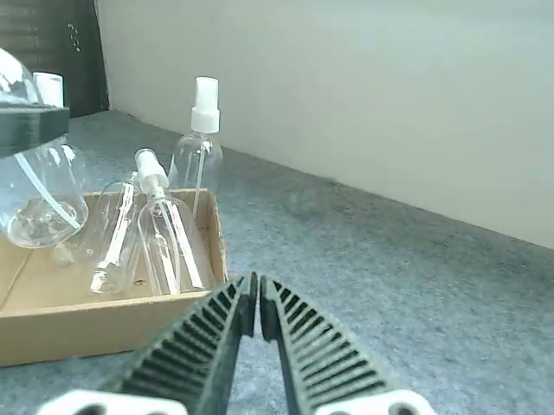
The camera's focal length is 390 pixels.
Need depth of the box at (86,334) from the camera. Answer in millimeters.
It's about 232 mm away.
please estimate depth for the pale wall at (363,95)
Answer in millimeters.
The depth is 441 mm.
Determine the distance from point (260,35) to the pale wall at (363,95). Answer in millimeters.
Around 153 mm.
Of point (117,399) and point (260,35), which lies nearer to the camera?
Point (117,399) is closer.
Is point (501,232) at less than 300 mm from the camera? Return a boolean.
False
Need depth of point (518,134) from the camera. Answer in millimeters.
It's about 373 mm away.
